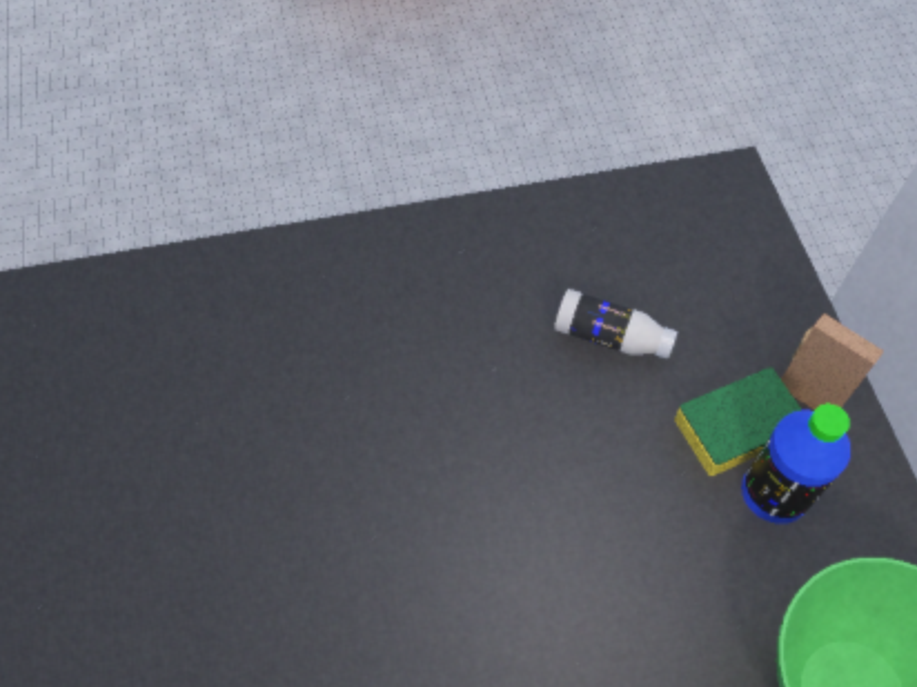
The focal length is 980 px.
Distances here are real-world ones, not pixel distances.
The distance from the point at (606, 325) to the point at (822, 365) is 211 mm.
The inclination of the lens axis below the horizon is 59°.
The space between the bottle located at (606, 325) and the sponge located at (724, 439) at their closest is 55 mm.
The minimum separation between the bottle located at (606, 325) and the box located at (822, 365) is 115 mm.
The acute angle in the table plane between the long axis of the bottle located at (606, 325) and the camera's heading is 70°.
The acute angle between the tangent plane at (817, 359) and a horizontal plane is 90°.
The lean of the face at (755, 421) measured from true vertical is 90°.
